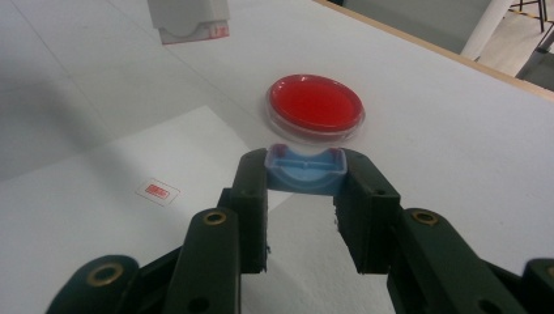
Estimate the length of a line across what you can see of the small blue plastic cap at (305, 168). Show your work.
True size ≈ 2.3 cm
Opposite edges: (265, 166), (346, 172)
Size in the image = √((346 - 265)² + (172 - 166)²) = 81 px
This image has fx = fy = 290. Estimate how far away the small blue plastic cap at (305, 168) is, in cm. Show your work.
Depth = focal length · true size / size in the image = 290 · 2.3 / 81 = 8.2 cm
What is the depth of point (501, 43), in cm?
240.2
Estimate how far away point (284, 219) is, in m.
0.160
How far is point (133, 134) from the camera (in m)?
0.192
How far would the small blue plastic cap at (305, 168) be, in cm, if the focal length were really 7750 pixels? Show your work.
Depth = focal length · true size / size in the image = 7750 · 2.3 / 81 = 220.1 cm
